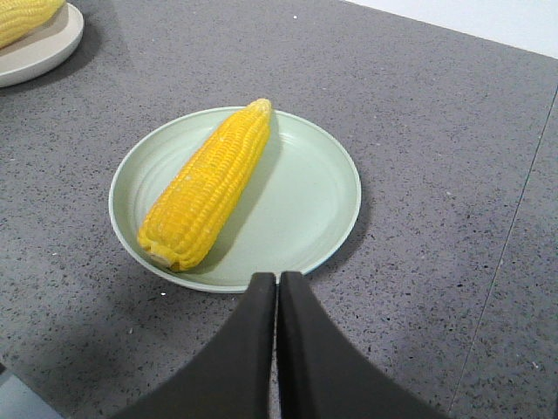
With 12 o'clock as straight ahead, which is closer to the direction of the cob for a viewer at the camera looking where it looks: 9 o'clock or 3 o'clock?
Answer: 9 o'clock
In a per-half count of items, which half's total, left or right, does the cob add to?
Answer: Left
